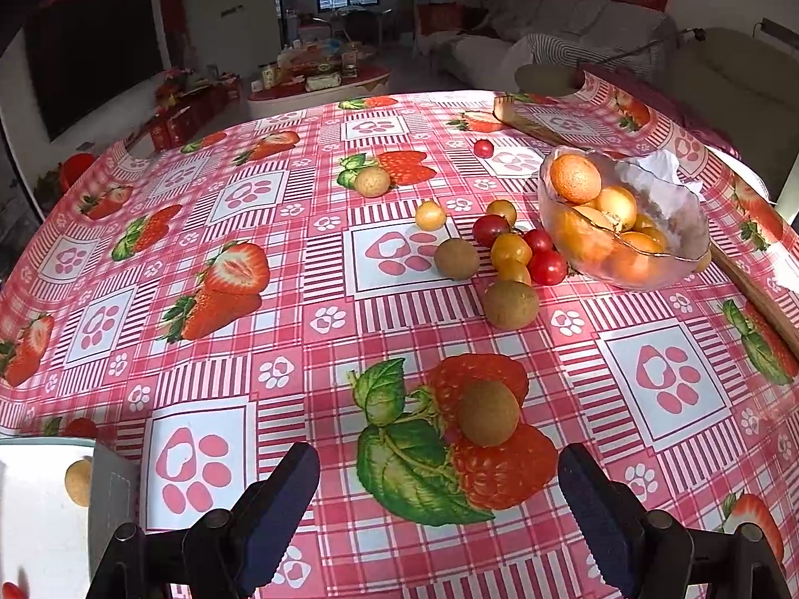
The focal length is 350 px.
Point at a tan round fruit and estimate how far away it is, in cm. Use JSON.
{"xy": [490, 410], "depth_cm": 13.4}
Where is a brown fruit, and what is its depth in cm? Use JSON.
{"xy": [509, 302], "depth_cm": 16.6}
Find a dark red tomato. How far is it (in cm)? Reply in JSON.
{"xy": [547, 268], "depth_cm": 19.1}
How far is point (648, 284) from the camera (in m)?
0.181
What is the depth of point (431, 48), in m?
2.253
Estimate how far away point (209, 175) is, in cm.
29.9
